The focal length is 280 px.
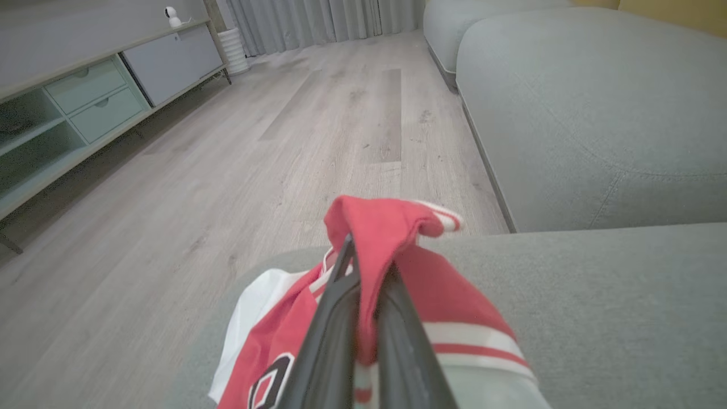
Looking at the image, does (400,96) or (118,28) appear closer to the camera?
(400,96)

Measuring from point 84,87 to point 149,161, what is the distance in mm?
428

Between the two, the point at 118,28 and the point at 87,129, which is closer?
the point at 87,129

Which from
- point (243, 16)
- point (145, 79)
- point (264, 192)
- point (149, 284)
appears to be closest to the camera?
point (149, 284)

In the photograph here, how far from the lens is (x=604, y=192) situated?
1.202 ft

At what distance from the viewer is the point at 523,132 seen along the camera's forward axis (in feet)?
1.788

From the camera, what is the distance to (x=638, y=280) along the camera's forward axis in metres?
0.200

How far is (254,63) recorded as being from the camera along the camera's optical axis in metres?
2.918

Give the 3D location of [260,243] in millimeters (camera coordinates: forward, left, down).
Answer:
(854, 316, 82)

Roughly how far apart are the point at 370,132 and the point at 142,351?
1.117 meters

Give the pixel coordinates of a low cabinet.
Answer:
(85, 108)

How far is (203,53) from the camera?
2.082m

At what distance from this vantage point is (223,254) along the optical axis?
84.5 centimetres

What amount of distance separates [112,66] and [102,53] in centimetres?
7.9

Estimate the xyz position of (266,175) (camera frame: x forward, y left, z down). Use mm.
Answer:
(1151, 404, -174)

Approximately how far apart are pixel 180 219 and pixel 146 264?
20.8 centimetres

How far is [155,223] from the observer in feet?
3.390

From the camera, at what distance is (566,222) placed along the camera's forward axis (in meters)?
0.414
